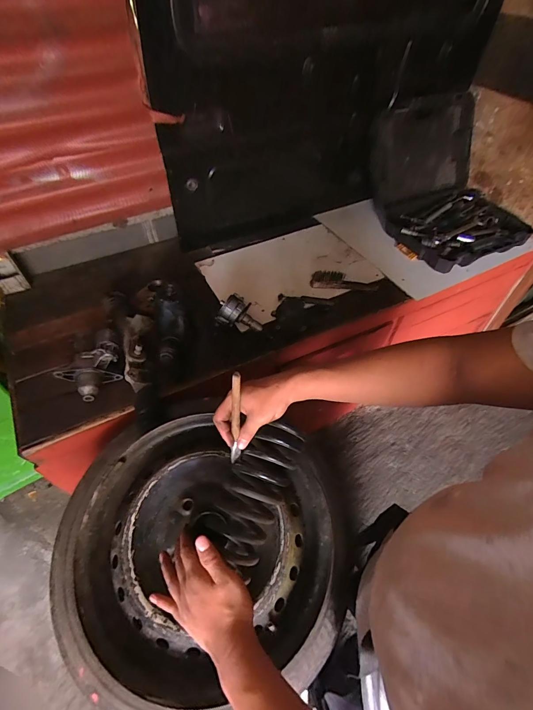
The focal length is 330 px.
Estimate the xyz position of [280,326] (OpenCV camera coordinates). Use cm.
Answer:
(3.9, -7.7, 89.1)

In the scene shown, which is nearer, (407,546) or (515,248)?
(407,546)

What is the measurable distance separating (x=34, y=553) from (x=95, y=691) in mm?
983

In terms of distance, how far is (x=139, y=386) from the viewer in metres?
0.734

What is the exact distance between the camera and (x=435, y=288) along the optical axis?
1.044 m

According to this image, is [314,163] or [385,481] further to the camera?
[385,481]

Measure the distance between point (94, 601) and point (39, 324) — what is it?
78.2cm

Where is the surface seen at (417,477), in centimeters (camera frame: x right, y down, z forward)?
(60.7, 49.4, 133.0)

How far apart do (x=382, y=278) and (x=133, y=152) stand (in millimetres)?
804

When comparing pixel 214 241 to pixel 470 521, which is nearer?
pixel 470 521

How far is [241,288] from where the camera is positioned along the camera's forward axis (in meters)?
1.026

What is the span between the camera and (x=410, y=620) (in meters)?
0.282

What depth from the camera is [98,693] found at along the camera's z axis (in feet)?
1.714

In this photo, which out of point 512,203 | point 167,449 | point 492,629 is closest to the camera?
point 492,629

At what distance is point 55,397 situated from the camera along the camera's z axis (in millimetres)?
791

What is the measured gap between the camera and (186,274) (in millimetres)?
1020

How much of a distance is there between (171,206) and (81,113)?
317mm

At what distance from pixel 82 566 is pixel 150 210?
957 millimetres

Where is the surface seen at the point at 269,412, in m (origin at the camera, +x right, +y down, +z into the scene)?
(0.005, 0.079, 0.456)

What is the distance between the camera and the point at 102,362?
31.02 inches

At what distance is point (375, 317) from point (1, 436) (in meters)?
1.285

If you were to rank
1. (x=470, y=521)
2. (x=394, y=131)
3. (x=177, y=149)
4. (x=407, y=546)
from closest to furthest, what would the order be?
(x=470, y=521)
(x=407, y=546)
(x=177, y=149)
(x=394, y=131)

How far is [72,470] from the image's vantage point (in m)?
0.848
